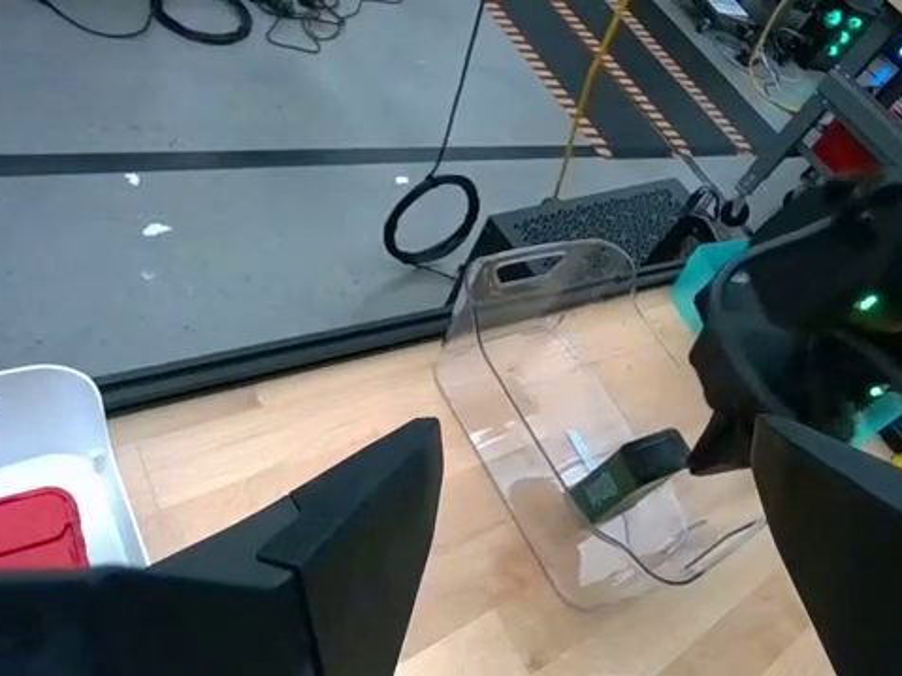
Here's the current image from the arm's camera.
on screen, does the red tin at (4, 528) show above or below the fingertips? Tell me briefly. In the photo, the red tin at (4, 528) is below the fingertips.
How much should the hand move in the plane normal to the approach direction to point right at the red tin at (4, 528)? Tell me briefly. Move 9.0 inches left and 3.9 inches down.
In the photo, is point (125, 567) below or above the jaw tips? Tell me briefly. Point (125, 567) appears below the jaw tips in the photo.
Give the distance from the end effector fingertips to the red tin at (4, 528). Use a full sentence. The gap from the gripper tips to the red tin at (4, 528) is around 10.7 inches.
